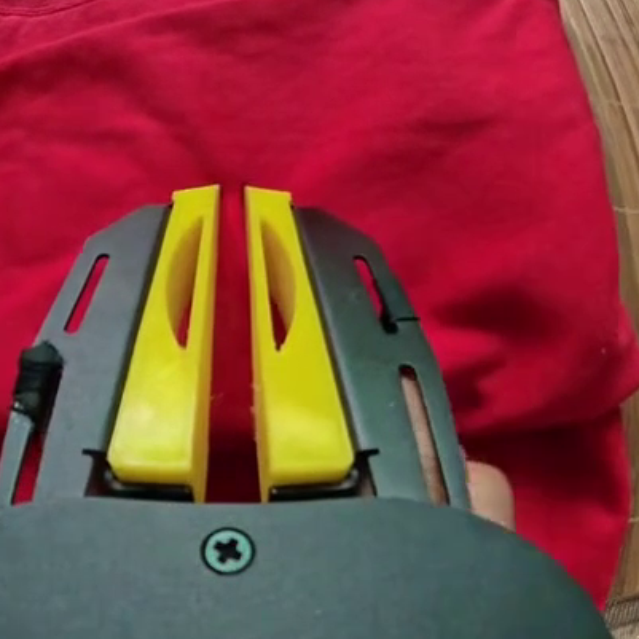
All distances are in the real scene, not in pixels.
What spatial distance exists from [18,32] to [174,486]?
0.258m

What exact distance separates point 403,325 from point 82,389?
59mm

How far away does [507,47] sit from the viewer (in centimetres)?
16.1

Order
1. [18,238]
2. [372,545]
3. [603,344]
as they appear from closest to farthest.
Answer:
[372,545] → [603,344] → [18,238]

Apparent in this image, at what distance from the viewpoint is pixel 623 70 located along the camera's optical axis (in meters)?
0.196

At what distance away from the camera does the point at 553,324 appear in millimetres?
128

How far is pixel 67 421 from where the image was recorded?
6.4 cm

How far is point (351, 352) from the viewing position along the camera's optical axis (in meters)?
0.081

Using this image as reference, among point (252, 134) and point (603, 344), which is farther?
point (252, 134)

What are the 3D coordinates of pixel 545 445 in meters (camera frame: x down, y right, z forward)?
(0.045, 0.077, 0.143)

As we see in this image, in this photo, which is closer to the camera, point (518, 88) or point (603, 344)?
point (603, 344)

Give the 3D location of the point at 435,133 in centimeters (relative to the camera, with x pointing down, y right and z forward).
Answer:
(-6.6, 4.5, 15.3)

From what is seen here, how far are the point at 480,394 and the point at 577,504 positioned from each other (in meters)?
0.058

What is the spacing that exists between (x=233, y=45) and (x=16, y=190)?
0.383 feet

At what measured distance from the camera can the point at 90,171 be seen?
6.20 inches

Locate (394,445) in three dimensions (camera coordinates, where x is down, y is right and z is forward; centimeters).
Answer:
(2.0, 1.2, 7.1)

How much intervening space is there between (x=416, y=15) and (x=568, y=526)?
0.695 ft

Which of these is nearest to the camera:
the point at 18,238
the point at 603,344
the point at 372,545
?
the point at 372,545

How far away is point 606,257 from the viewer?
0.414 feet

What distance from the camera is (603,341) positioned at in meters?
0.121

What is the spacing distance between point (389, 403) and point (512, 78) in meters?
0.149

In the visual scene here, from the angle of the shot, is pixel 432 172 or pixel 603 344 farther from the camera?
pixel 432 172

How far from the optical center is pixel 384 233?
0.497 feet
